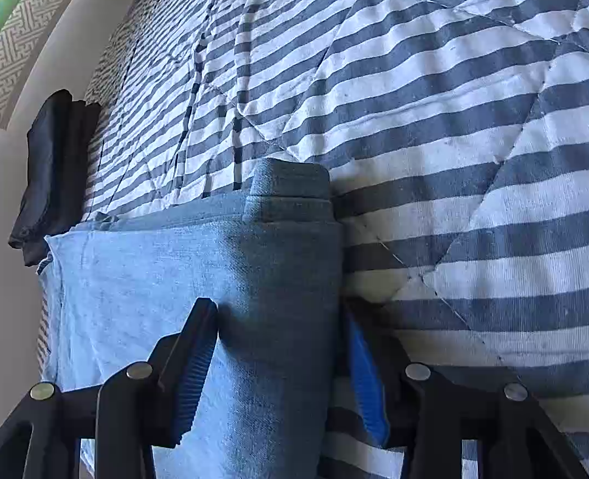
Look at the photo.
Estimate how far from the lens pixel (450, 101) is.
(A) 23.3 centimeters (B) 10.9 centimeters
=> B
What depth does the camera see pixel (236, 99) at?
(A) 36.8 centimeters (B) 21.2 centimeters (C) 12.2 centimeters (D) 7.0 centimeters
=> B
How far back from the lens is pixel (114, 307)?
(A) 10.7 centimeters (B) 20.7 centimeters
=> B
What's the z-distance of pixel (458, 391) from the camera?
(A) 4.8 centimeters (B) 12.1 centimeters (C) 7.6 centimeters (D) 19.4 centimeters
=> C
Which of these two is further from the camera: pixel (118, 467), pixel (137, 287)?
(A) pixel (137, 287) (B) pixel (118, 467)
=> A
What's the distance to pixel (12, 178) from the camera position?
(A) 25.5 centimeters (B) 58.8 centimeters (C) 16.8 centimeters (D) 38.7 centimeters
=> B
